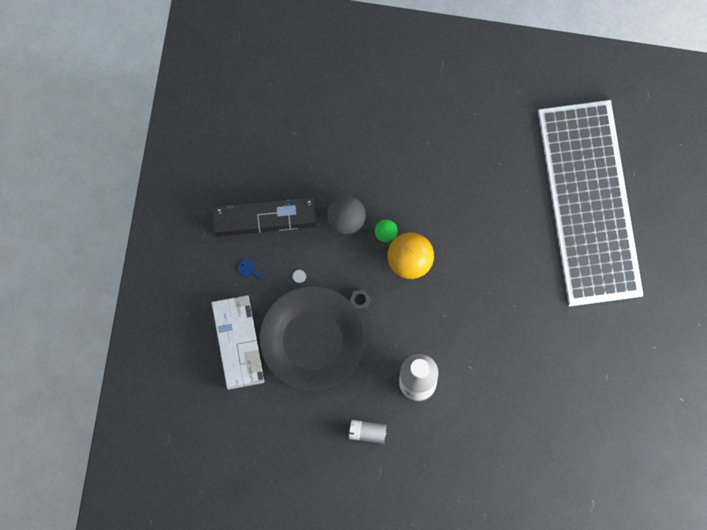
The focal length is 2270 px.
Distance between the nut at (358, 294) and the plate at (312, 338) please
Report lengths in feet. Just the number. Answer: 0.4
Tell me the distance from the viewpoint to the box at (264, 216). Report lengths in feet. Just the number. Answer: 13.1
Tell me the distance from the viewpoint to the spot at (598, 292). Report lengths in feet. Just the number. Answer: 13.0
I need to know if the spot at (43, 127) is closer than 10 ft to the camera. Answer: No.
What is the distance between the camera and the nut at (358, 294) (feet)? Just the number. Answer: 13.0
